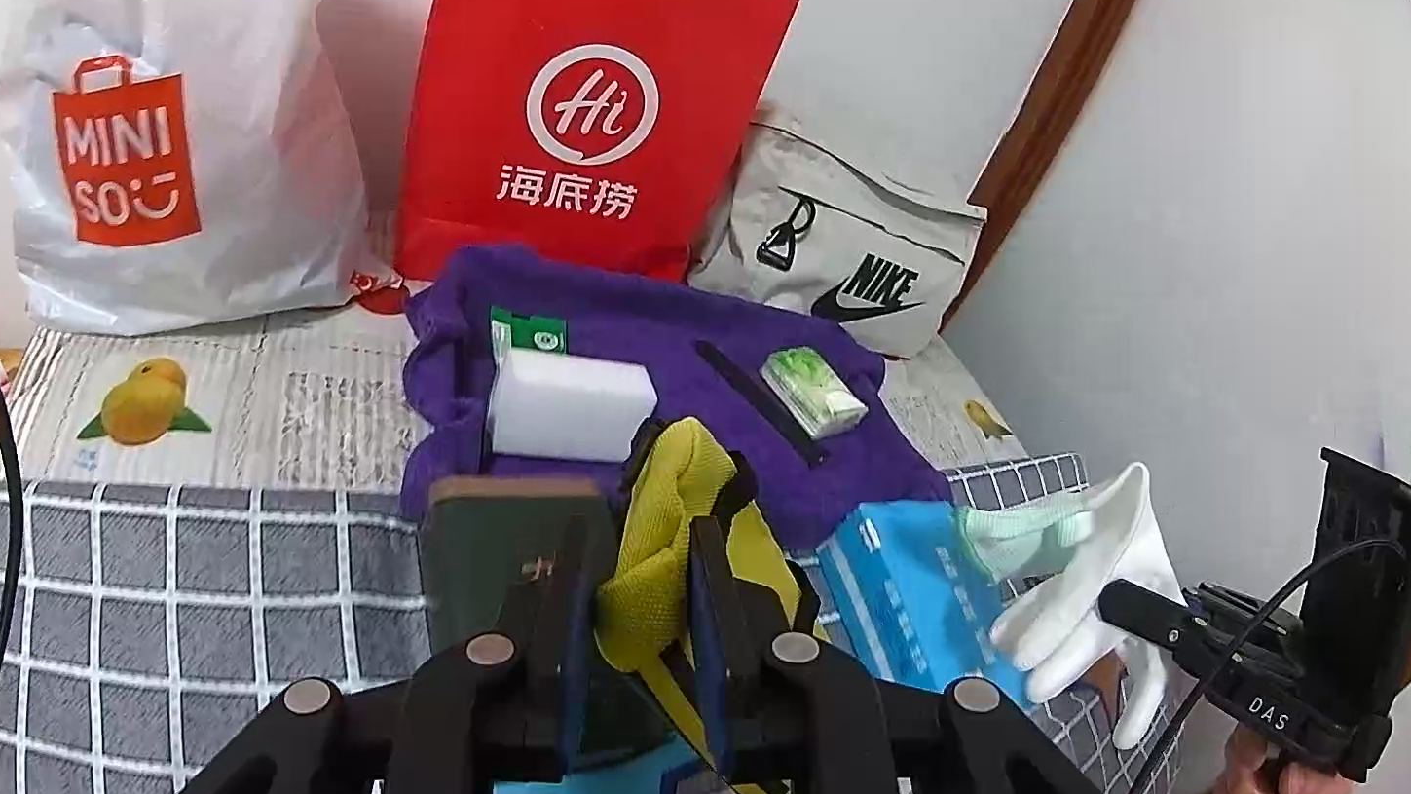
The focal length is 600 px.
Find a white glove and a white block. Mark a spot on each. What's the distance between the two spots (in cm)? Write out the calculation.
White glove: pixel (1087, 593), depth ≈ 17.4 cm
White block: pixel (571, 408), depth ≈ 31.5 cm
Gap across the image ≈ 22.2 cm
Depth gap = 31.5 - 17.4 = 14.1 cm
Total distance = √(gap across the image² + depth gap²) = √(22.2² + 14.1²) = 26.3 cm
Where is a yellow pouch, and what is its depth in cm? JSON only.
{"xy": [683, 535], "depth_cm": 11.2}
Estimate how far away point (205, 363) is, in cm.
29.5
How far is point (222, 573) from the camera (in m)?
0.21
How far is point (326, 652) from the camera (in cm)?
21.2
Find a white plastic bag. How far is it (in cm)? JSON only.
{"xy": [181, 48], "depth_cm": 17.6}
